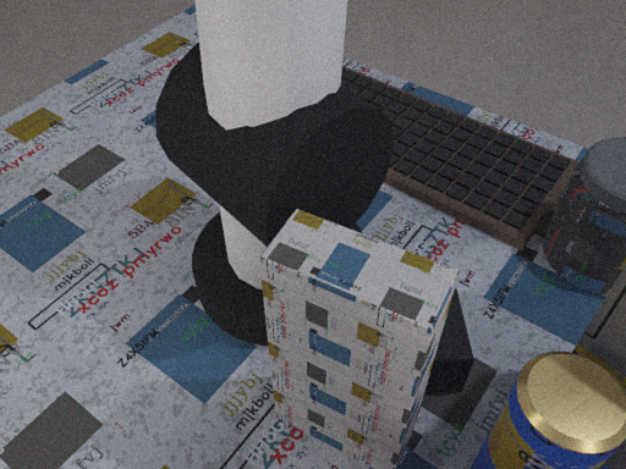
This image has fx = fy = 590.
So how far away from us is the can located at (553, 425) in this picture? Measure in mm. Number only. 281
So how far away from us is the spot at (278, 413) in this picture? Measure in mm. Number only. 417
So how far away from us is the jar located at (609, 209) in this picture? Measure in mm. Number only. 437
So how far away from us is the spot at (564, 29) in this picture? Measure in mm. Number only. 2158
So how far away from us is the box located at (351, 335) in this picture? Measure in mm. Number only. 298
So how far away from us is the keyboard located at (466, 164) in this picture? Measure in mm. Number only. 578
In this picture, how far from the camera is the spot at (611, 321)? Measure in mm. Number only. 307
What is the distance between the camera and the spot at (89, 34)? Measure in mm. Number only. 2168
